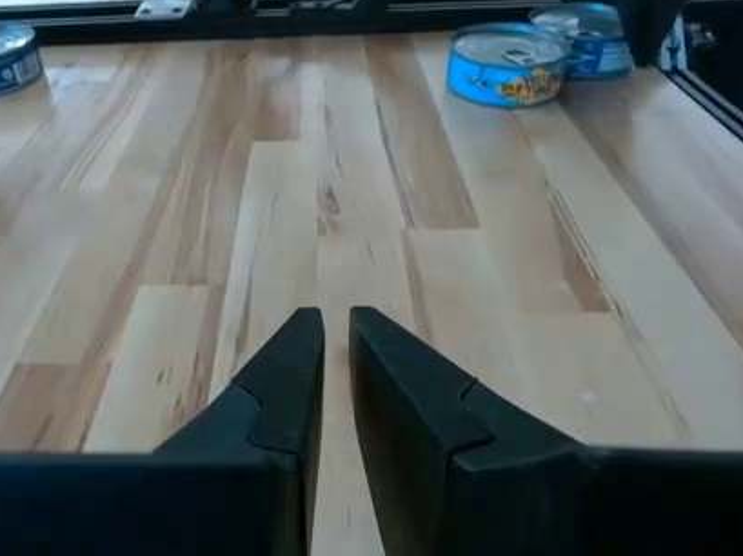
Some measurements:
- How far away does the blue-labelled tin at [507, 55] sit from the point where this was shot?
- Looks like 419 mm.
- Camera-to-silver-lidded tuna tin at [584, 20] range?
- Around 466 mm.
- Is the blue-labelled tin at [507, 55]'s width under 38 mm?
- no
